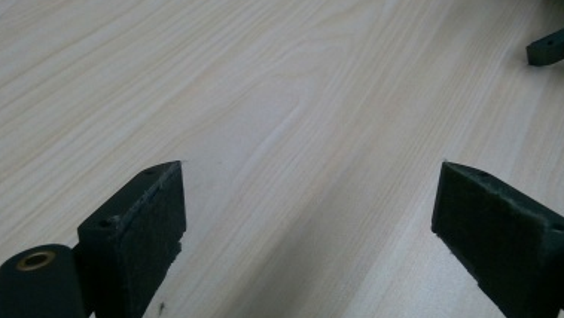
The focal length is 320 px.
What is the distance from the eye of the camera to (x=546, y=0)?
10.25 inches

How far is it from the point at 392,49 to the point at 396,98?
0.140 feet

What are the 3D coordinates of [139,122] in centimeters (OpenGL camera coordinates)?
(-8.0, 2.1, -18.1)

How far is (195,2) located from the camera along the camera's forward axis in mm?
229

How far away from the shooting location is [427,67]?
0.22 metres

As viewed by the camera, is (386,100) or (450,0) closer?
(386,100)

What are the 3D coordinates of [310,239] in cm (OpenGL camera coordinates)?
(1.4, -4.0, -15.9)

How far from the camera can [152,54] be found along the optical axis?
20.5 cm

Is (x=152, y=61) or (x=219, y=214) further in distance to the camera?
(x=152, y=61)

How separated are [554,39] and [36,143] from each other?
31.2 centimetres

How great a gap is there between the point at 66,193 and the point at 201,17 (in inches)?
5.59

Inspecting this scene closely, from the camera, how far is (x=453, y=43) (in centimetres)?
23.0

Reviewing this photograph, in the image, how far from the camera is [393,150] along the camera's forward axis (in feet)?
0.61

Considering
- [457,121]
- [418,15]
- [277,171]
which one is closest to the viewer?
[277,171]

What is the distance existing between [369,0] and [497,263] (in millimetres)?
224

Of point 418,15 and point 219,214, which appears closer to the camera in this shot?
point 219,214

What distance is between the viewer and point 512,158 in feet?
0.62

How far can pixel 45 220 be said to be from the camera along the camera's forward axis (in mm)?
154

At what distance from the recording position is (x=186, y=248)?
6.01 inches

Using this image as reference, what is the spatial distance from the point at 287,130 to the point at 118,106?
0.10 meters

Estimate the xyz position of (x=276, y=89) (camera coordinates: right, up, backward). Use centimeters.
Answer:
(-0.4, 4.2, -19.9)

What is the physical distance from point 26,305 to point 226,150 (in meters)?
0.13

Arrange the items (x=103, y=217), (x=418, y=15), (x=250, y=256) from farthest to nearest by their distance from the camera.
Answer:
(x=418, y=15) → (x=250, y=256) → (x=103, y=217)
